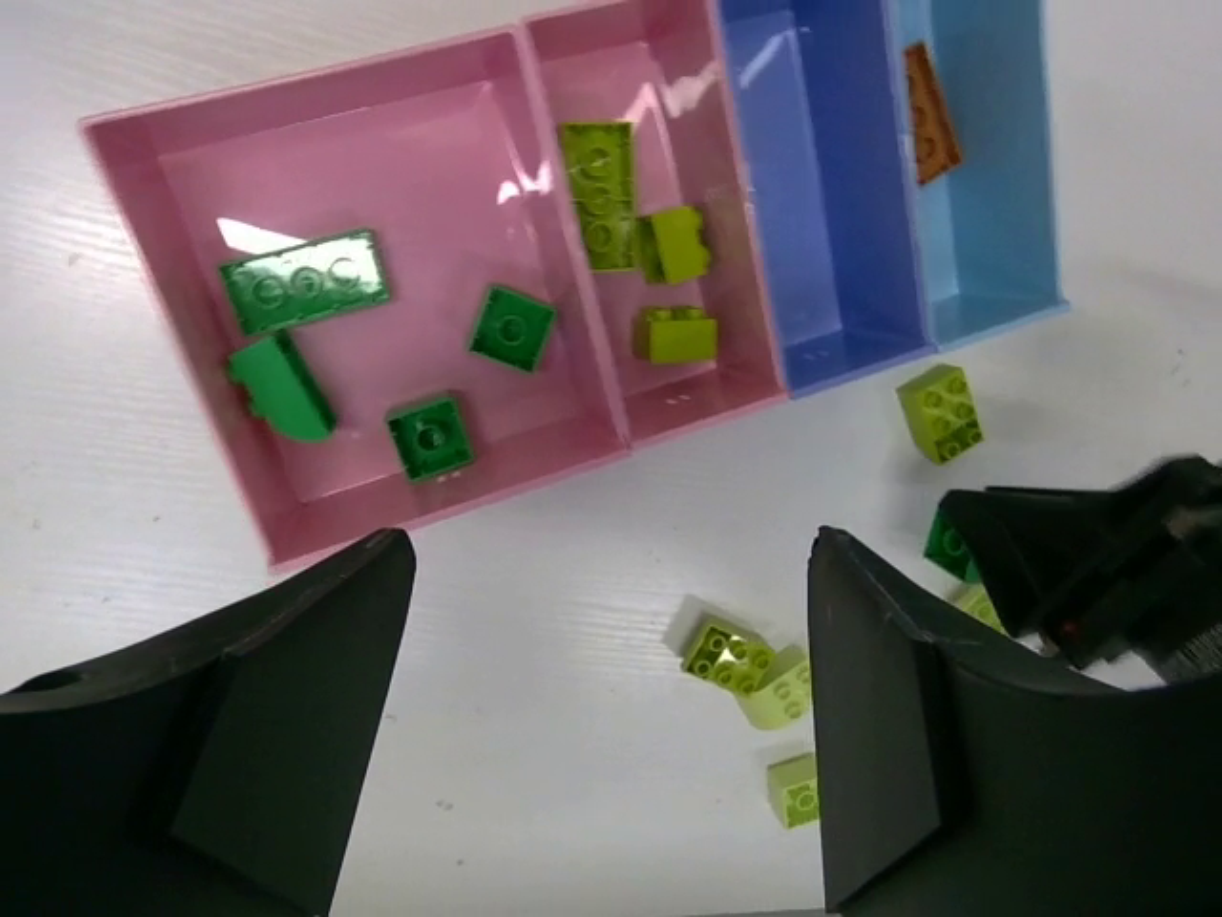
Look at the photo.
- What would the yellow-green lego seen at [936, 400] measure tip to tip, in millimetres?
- approximately 51 mm
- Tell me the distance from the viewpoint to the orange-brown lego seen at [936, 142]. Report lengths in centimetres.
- approximately 37.5 cm
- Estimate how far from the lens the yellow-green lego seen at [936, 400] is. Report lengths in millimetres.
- approximately 411 mm
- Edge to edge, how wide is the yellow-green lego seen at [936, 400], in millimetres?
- approximately 36 mm
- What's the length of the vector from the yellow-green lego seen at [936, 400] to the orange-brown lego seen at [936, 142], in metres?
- approximately 0.133 m
